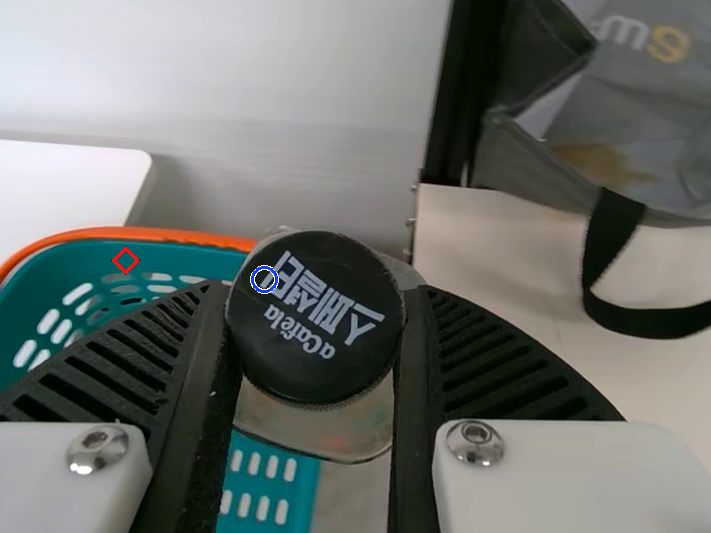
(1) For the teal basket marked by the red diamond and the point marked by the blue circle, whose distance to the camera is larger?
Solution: The teal basket marked by the red diamond, I'd say.
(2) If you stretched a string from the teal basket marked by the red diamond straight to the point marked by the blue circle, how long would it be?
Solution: About 0.356 meters apart.
